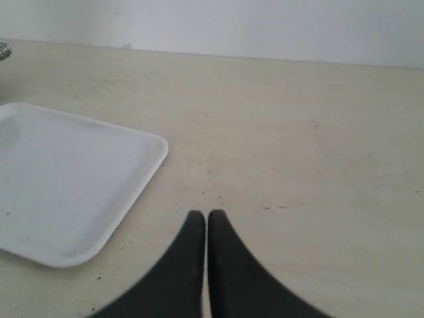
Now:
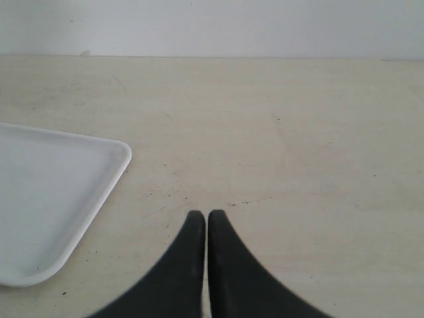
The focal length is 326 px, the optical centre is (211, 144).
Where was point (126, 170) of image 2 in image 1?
[162, 164]
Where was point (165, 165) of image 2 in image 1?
[200, 163]
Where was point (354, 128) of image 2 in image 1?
[396, 140]
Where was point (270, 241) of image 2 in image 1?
[304, 249]
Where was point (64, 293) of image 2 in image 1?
[99, 278]
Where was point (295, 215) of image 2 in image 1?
[331, 225]
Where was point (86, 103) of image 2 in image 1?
[126, 95]
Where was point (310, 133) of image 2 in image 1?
[349, 142]
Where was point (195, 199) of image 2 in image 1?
[228, 199]
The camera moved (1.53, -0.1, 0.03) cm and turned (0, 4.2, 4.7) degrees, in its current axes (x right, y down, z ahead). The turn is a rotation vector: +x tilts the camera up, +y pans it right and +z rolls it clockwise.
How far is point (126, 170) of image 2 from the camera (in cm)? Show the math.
Same point in image 1: (162, 164)
Lens distortion: small
With the camera's turn undone = (162, 164) rotated by (0, -4.2, -4.7) degrees = (139, 169)
Shift in x = 139 - 126 = 13 px
Pixels from centre = 139 - 211 = -72 px
Depth = (focal length · move right - pixels from centre · move ahead) / shift = (326 · 1.53 - (-72) · 0.03) / 13 = (498.78 - (-2.16)) / 13 = 500.94 / 13 = 38.5 cm
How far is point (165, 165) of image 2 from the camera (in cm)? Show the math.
Same point in image 1: (200, 163)
Lens distortion: small
With the camera's turn undone = (200, 163) rotated by (0, -4.2, -4.7) degrees = (178, 165)
Shift in x = 178 - 165 = 13 px
Pixels from centre = 178 - 211 = -33 px
Depth = (focal length · move right - pixels from centre · move ahead) / shift = (326 · 1.53 - (-33) · 0.03) / 13 = (498.78 - (-0.99)) / 13 = 499.77 / 13 = 38.4 cm
